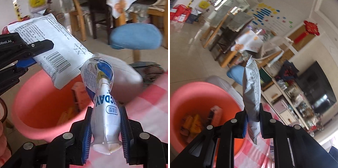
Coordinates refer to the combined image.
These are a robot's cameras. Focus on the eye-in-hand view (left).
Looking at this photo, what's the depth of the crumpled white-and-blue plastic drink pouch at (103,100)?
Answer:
11 cm
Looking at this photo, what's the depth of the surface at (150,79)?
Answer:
56 cm
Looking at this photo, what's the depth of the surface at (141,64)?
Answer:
65 cm
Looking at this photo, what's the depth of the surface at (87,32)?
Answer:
182 cm
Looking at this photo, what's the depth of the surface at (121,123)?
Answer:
10 cm
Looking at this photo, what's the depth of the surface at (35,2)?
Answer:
244 cm
